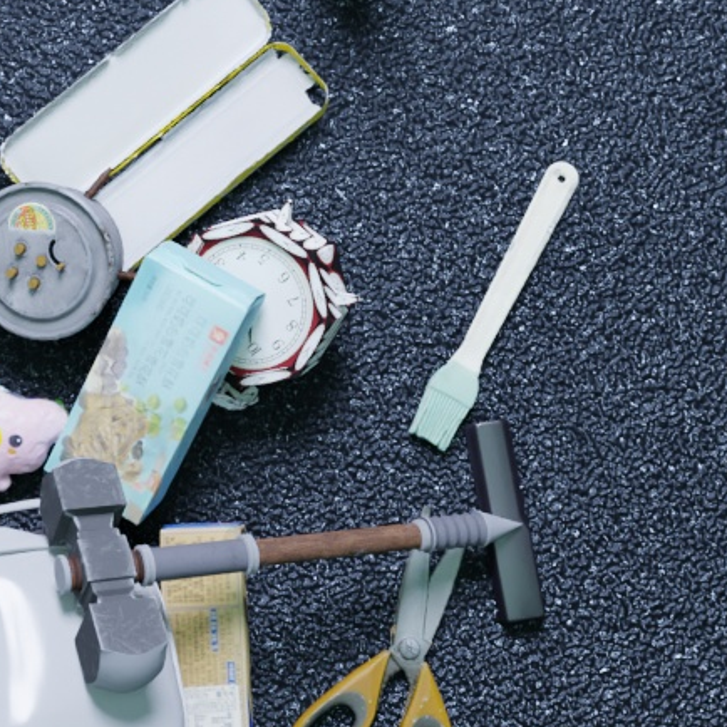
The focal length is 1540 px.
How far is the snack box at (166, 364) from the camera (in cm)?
99.8
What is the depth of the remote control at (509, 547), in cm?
104.2
